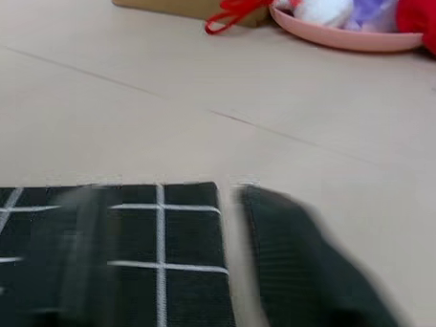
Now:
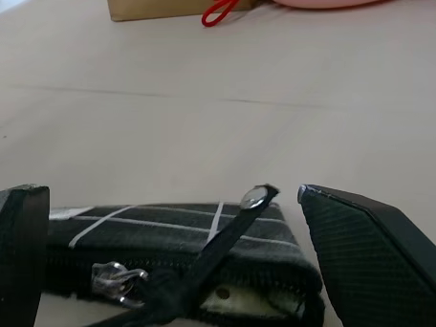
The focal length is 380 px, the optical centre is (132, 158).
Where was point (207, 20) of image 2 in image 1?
[210, 27]
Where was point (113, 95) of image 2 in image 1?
[97, 79]
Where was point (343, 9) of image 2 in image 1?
[345, 51]
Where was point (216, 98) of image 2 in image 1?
[204, 108]
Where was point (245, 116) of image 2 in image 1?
[231, 134]
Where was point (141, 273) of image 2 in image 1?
moved
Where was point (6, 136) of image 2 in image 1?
out of view
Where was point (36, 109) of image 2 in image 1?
[11, 74]
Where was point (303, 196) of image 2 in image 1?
on the gripper
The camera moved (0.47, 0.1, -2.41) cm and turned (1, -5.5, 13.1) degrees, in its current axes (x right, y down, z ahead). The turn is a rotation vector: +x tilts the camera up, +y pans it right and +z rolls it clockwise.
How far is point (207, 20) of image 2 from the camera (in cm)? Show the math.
Same point in image 1: (210, 27)
Lens distortion: small
With the camera's turn undone = (210, 27) rotated by (-1, 5.5, -13.1) degrees = (216, 13)
Parallax in x = 216 − 207 = 9 px, too small to triangulate
Depth ≈ 47.3 cm
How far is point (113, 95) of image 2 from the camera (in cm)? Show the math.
Same point in image 1: (97, 79)
Lens distortion: small
With the camera's turn undone = (97, 79) rotated by (-1, 5.5, -13.1) degrees = (117, 92)
Parallax in x = 117 − 113 = 4 px, too small to triangulate
Depth ≈ 37.5 cm
